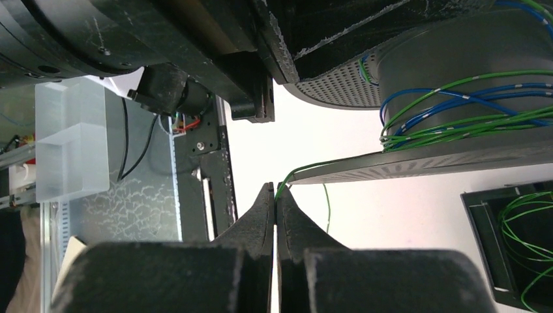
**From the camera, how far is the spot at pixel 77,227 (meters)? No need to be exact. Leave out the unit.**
0.65

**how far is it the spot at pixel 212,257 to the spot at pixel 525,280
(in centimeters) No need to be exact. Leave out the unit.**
40

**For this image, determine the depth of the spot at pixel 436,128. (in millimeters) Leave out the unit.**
126

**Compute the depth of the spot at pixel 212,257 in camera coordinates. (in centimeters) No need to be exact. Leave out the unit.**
3

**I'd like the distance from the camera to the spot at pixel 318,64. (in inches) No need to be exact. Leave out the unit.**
5

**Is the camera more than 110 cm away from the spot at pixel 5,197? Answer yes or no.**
No.

